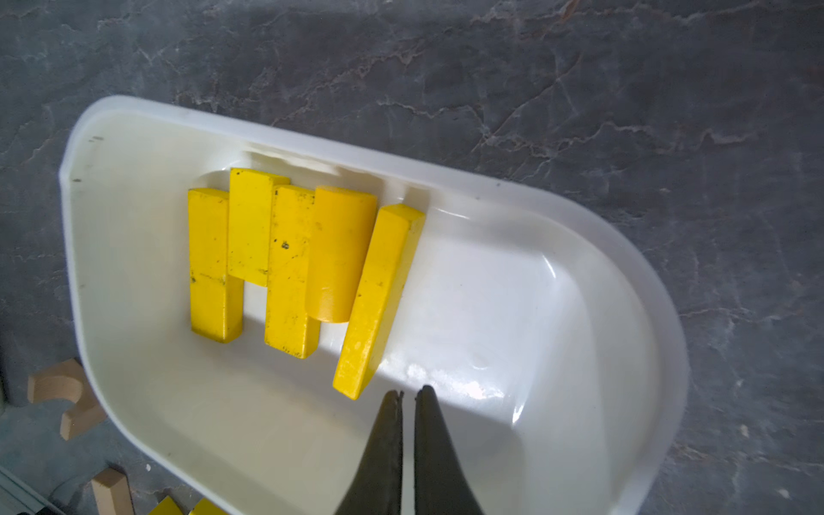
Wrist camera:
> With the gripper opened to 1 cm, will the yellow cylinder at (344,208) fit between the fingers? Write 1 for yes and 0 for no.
0
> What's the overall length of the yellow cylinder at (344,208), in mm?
Around 60 mm.
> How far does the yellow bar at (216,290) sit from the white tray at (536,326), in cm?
Around 18.7 cm.
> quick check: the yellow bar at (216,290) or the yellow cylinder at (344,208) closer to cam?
The yellow cylinder.
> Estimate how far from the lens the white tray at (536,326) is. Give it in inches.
Around 5.5 in.
